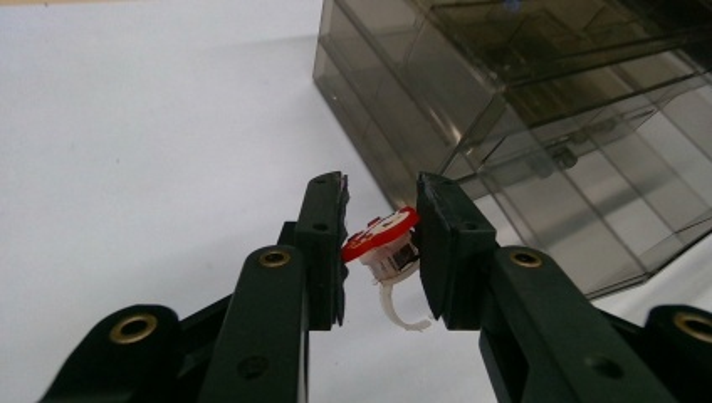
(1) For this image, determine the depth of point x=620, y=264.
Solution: 11.4 cm.
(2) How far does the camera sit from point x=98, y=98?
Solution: 22.0 cm.
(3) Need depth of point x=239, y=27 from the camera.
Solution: 28.4 cm.
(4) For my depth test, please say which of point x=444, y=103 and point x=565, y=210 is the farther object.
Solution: Point x=444, y=103.
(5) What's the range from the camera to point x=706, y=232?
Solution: 12.7 cm.
